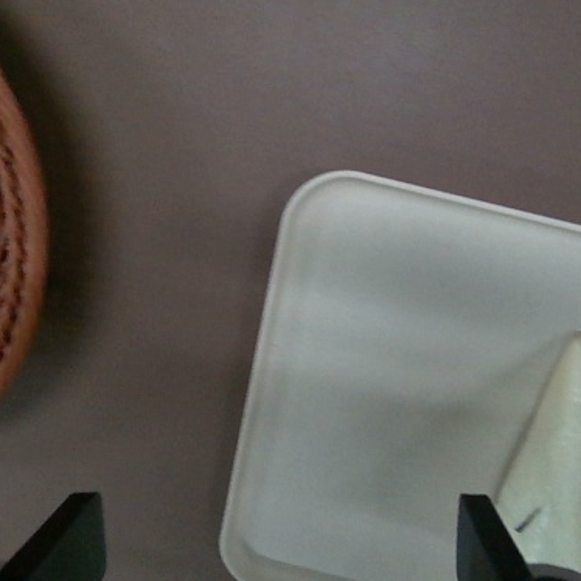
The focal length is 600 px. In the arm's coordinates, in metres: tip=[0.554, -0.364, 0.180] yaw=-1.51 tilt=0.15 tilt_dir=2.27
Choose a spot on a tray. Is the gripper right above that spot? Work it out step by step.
Tray: pixel (406, 378)
Where the gripper would land: (345, 324)
Error right in the picture ~ 0.034 m
Error up in the picture ~ -0.030 m
Picture right, in the arm's axes = (cos(yaw), sin(yaw)) = (cos(-1.51), sin(-1.51)) = (0.061, -0.998)
Picture up, in the arm's axes = (-sin(yaw), cos(yaw)) = (0.998, 0.061)
Move = error right * picture right + error up * picture up = 0.034 * (0.061, -0.998) + (-0.030) * (0.998, 0.061) = (-0.028, -0.036) m
Target = tip + move = (0.554, -0.364) + (-0.028, -0.036) = (0.526, -0.400) m
Length of the move = sqrt((-0.028)**2 + (-0.036)**2) = 0.046 m
Lined up (within 0.02 m)? 0.046 >= 0.02, so no
